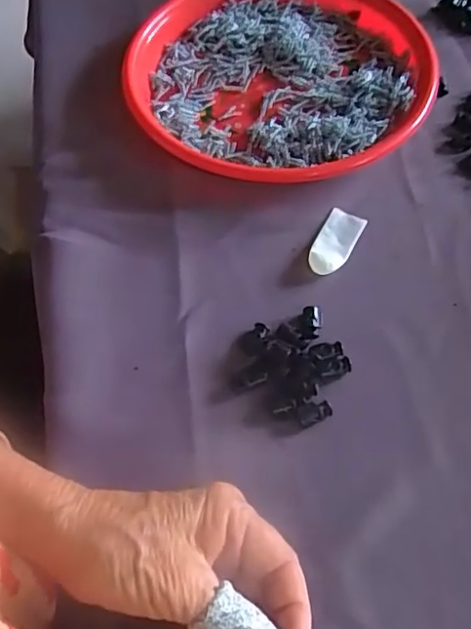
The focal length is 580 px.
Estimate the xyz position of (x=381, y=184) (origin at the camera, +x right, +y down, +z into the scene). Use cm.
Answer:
(10.5, -9.3, 41.3)

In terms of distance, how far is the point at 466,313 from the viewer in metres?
0.369

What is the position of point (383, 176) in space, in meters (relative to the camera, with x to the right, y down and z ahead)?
(0.107, -0.099, 0.415)

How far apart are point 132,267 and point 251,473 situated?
163mm

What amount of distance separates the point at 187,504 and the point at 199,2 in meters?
0.423

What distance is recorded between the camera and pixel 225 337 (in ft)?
1.212

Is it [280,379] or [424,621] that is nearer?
[424,621]

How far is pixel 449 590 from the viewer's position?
0.293 meters

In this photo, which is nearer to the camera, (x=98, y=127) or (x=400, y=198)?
(x=400, y=198)

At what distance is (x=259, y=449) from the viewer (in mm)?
334

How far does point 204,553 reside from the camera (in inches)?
10.25

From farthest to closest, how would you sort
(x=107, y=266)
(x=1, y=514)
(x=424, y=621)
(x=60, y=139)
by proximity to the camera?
(x=60, y=139)
(x=107, y=266)
(x=424, y=621)
(x=1, y=514)

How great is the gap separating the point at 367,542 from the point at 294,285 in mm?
166

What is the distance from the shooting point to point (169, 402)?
35.2 centimetres

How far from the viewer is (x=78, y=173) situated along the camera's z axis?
1.434ft

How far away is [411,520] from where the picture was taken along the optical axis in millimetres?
311

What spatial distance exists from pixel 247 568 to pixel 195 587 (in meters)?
0.028

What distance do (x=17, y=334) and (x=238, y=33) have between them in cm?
50.5

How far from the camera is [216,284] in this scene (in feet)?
1.280

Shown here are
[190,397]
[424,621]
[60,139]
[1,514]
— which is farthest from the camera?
[60,139]

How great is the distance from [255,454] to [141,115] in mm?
261

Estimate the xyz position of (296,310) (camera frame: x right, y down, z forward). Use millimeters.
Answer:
(40, -3, 372)

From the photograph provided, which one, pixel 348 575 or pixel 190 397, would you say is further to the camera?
pixel 190 397
